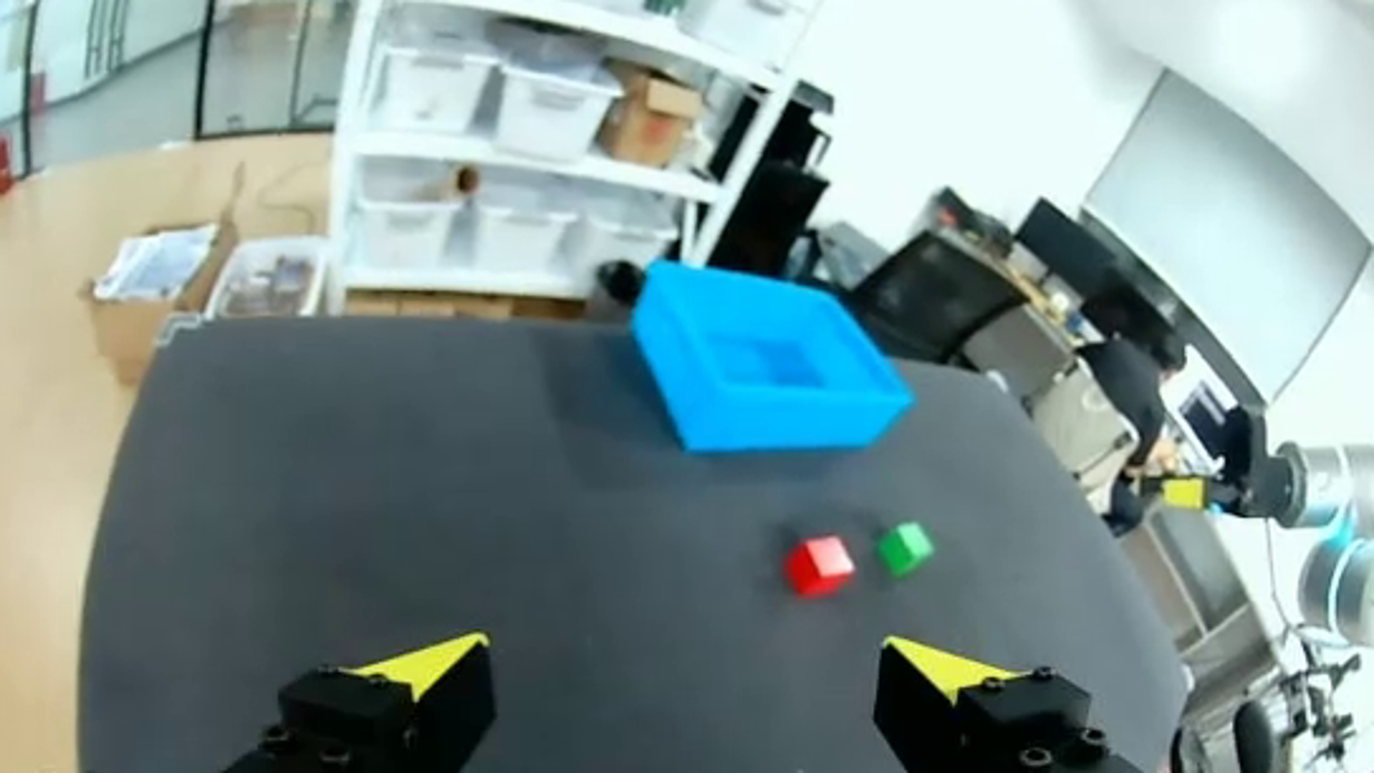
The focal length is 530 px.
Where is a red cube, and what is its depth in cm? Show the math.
Pixel: (822, 564)
Edges: (789, 580), (848, 551)
Size in the image = sqrt((848 - 789)^2 + (580 - 551)^2) = 66 px
Actual size ≈ 4.6 cm
Depth = focal length * actual size / size in the image = 530 * 4.6 / 66 = 36.9 cm
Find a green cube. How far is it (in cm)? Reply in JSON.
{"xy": [905, 549], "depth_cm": 39.8}
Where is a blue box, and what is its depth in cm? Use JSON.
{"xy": [758, 362], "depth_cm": 53.8}
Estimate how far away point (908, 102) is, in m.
1.854
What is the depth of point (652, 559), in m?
0.327
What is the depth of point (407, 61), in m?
0.892
